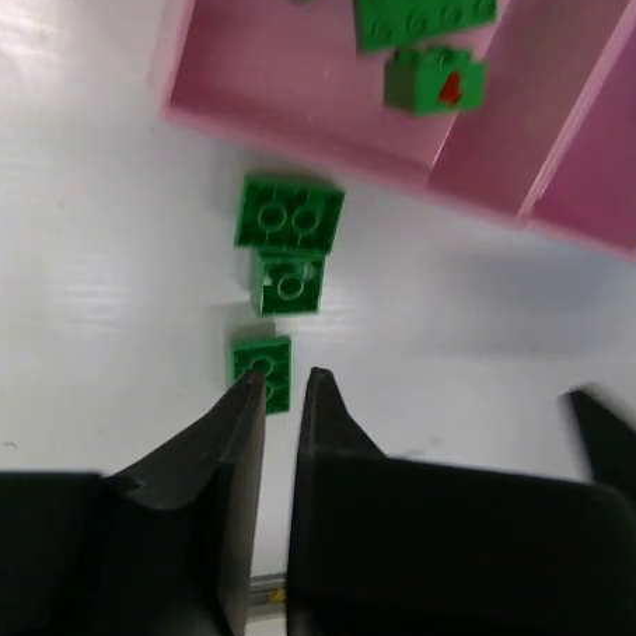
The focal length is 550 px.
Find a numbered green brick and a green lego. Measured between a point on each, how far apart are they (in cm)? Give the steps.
Numbered green brick: pixel (286, 283), depth ~ 27.1 cm
Green lego: pixel (398, 13), depth ~ 22.6 cm
Gap across the image ~ 11.8 cm
Depth gap = 27.1 - 22.6 = 4.5 cm
Total distance = sqrt(gap across the image**2 + depth gap**2) = sqrt(11.8**2 + 4.5**2) = 12.6 cm
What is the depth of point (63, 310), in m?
0.262
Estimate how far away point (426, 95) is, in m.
0.225
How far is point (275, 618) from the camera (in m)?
0.424
